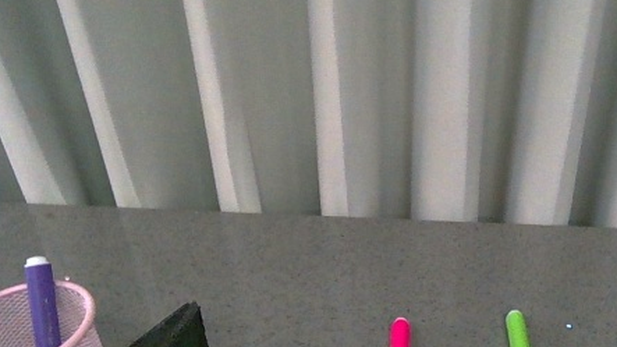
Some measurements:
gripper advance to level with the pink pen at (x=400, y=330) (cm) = 27.1
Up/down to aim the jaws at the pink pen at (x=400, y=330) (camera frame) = down
